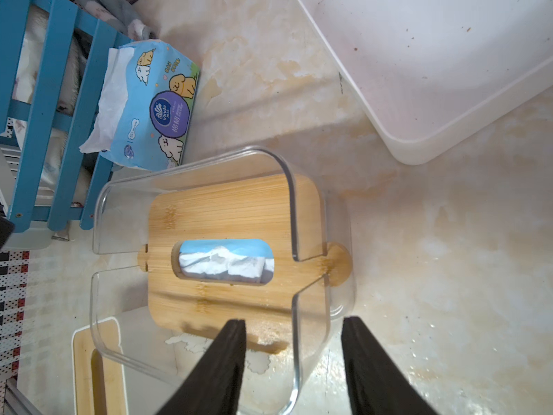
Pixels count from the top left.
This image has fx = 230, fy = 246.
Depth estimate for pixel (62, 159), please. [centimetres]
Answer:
35.7
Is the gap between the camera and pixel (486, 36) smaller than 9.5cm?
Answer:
No
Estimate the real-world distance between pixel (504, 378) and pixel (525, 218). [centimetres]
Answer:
9.4
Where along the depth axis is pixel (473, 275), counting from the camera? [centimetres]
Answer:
14.7
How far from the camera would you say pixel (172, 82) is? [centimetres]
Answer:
27.8
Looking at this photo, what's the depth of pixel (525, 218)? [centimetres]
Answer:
13.5
